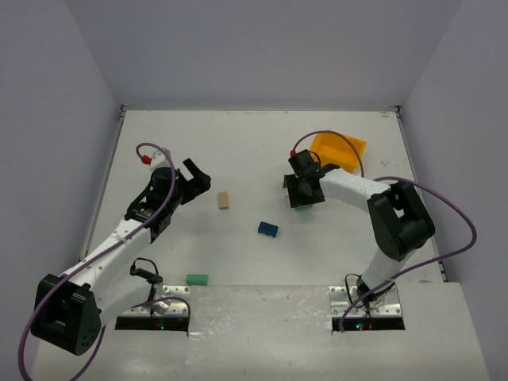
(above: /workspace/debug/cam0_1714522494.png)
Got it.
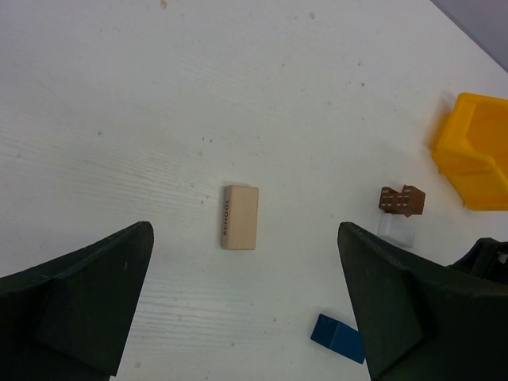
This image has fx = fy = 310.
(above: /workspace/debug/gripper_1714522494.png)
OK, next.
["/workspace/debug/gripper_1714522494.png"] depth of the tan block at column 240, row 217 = 0.289 m
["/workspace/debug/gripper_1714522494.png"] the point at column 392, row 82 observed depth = 0.439 m
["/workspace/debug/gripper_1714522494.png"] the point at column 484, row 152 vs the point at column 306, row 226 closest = the point at column 306, row 226
